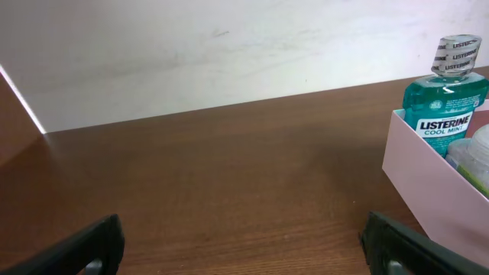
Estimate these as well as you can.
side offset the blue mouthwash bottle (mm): 204 to the right
